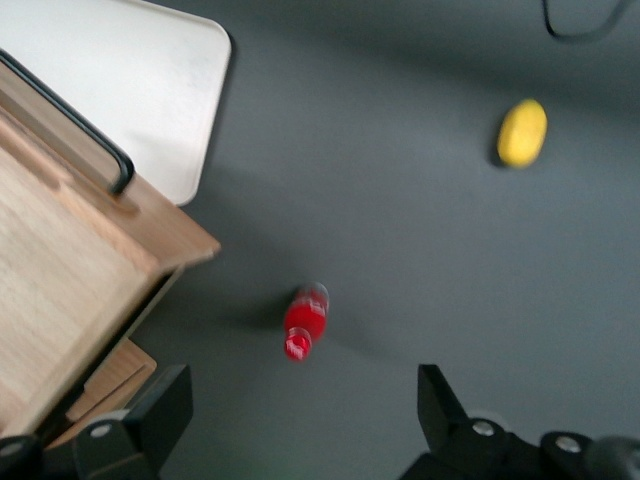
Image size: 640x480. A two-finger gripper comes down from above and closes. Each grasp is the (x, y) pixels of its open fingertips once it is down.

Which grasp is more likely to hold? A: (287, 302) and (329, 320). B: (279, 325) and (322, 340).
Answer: B

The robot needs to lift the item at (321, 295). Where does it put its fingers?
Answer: [[279, 330], [320, 339]]

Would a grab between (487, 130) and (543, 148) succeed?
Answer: Yes

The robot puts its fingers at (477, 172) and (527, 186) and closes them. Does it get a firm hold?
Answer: No

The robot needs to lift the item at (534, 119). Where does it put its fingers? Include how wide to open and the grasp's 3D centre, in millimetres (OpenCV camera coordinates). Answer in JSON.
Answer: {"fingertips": [[510, 105], [526, 165]], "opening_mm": 90, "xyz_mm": [281, -152, 554]}

